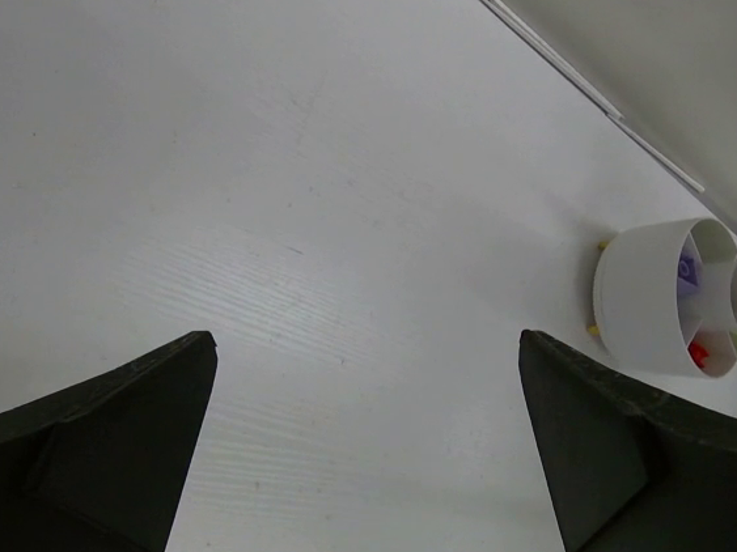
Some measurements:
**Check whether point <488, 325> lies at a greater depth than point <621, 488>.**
Yes

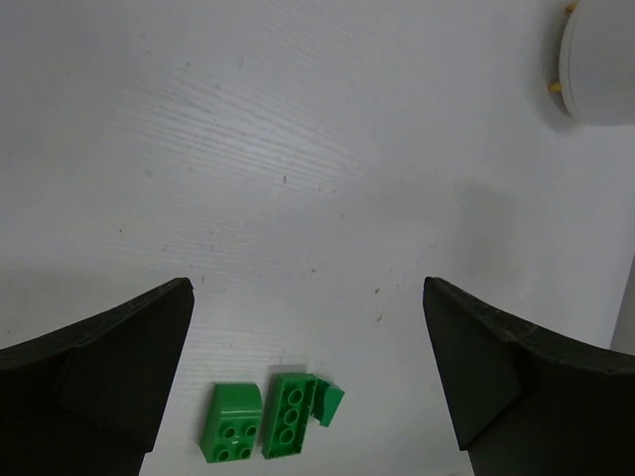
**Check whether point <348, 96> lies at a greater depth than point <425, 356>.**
No

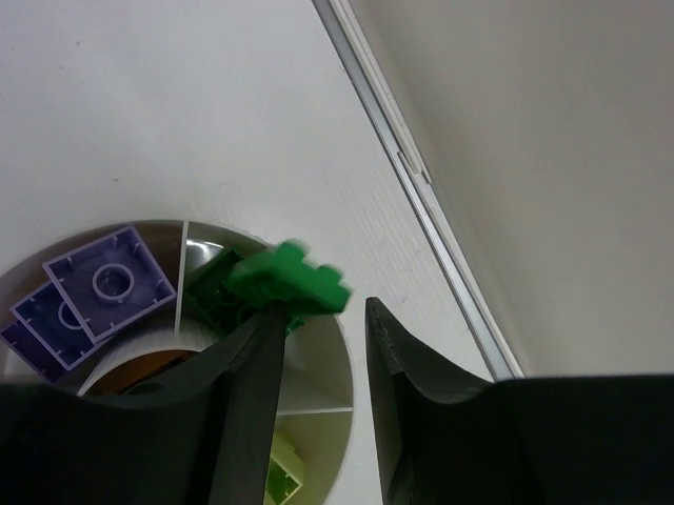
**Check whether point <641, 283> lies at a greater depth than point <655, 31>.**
Yes

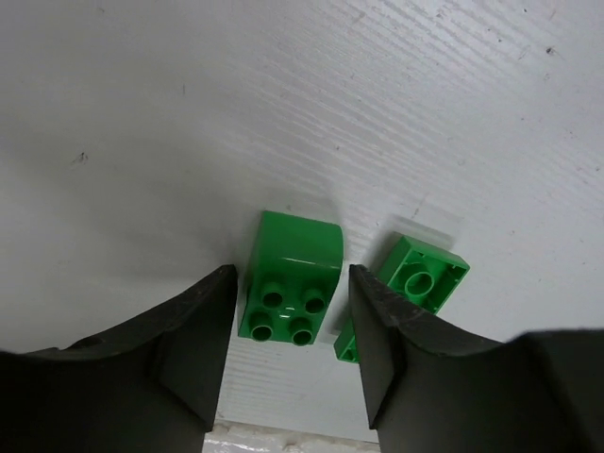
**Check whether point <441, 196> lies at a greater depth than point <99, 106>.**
Yes

